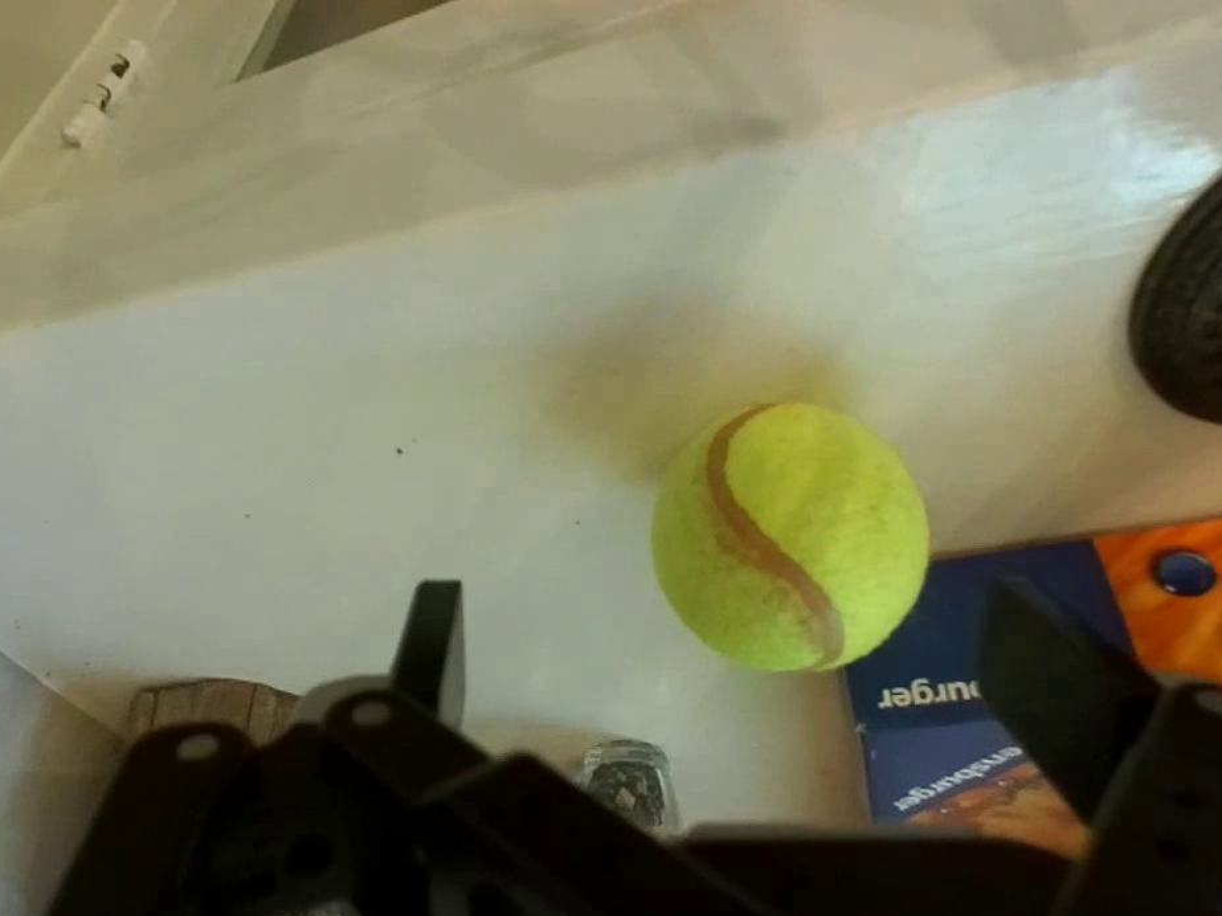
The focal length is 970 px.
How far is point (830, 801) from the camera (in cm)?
41.2
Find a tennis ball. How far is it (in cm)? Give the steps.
Pixel: (791, 538)
Opposite edges: (650, 537), (930, 537)
Size in pixels = 930 - 650 = 280 px
Real size: about 6.0 cm
Depth = focal length * real size / size in pixels = 970 * 6.0 / 280 = 20.8 cm
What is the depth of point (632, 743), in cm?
37.6
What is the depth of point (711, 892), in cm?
7.7
